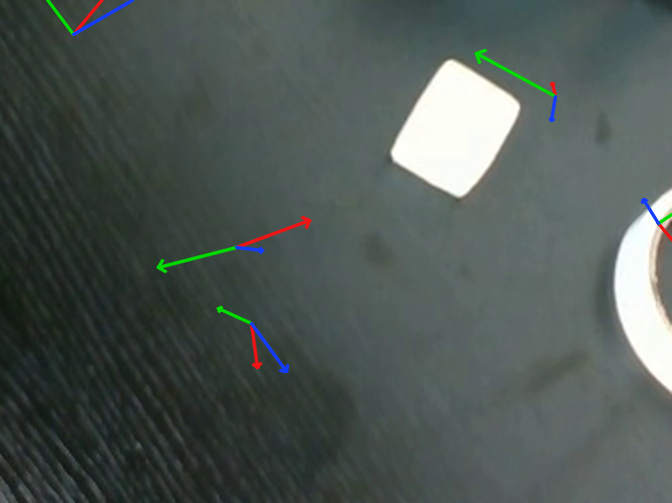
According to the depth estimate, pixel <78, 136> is 444 mm from the camera.
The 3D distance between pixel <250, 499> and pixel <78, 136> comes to 144 mm.
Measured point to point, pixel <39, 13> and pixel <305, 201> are 122 mm apart.
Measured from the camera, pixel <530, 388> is 450 mm away.
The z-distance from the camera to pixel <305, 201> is 455 mm.
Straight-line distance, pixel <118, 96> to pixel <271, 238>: 78 mm.
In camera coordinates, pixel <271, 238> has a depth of 447 mm.
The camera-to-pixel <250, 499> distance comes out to 412 mm.
